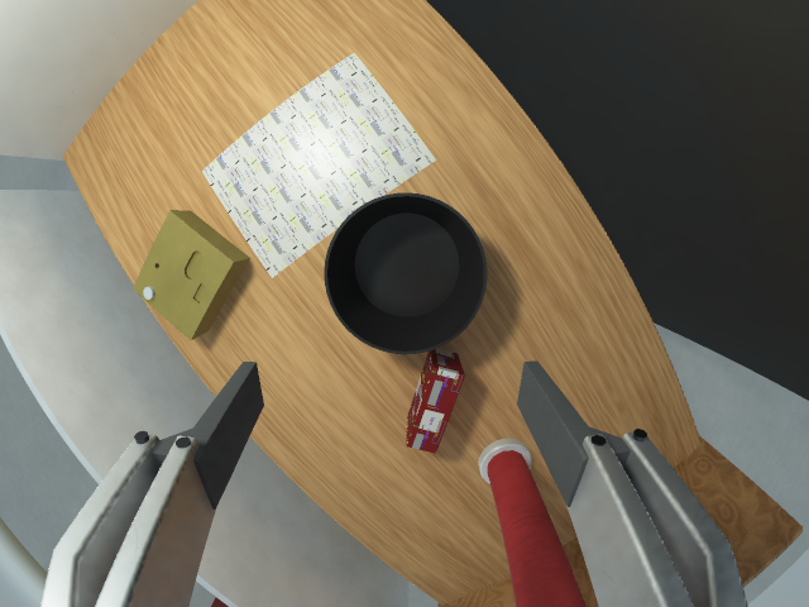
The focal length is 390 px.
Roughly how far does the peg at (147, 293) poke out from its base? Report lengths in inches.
0.3

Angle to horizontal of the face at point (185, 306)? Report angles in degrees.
0

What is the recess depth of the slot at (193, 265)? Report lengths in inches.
0.3

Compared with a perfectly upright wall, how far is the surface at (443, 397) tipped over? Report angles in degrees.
90

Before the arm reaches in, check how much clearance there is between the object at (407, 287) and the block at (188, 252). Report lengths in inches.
5.8

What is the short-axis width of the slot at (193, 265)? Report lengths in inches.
0.9

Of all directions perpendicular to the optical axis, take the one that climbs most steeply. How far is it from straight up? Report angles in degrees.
78

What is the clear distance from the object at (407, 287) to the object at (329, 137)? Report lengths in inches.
0.9

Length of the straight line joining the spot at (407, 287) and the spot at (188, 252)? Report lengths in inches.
12.7

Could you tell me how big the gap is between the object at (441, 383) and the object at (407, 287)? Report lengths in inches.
1.3

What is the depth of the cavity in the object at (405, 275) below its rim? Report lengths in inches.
4.4

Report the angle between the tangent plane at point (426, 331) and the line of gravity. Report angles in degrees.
8

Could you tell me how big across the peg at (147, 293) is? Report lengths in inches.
0.8

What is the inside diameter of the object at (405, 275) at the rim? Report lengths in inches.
7.1

